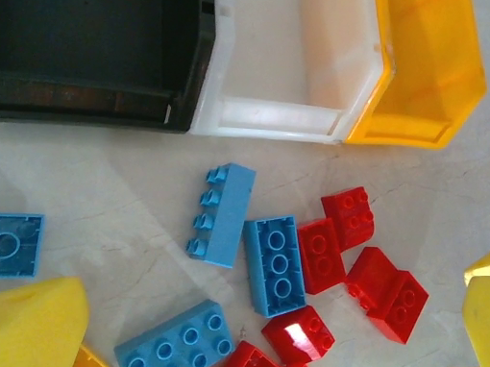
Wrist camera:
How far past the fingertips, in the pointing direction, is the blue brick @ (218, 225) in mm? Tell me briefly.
120mm from the fingertips.
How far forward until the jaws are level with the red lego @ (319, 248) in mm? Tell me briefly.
151mm.
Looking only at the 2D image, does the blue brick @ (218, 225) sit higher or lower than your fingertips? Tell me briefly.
In the 2D image, the blue brick @ (218, 225) appears higher than the fingertips.
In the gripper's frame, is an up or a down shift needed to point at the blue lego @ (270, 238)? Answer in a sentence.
Move down.
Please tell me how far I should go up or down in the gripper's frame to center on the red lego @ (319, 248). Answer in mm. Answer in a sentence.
Shift 112mm down.
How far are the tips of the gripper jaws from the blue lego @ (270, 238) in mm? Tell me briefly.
Around 173mm, I'd say.
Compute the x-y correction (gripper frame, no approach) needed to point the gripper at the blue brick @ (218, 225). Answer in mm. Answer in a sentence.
Move 33mm left and 68mm down.
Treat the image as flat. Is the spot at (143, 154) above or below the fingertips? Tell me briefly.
The spot at (143, 154) appears above the fingertips in the image.
